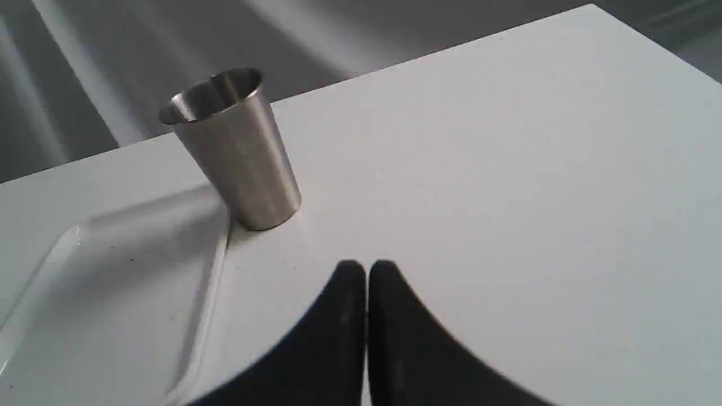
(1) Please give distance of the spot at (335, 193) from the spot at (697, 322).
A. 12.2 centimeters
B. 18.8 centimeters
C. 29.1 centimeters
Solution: C
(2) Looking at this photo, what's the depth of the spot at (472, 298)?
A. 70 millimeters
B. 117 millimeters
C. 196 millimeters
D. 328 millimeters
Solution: D
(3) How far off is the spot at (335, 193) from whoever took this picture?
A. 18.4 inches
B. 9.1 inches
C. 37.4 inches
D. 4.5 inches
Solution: A
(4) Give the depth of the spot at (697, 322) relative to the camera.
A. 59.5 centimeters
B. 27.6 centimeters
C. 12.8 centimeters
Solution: B
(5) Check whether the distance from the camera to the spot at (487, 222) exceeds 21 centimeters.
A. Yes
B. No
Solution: A
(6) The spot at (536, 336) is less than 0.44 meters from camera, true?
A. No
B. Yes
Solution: B
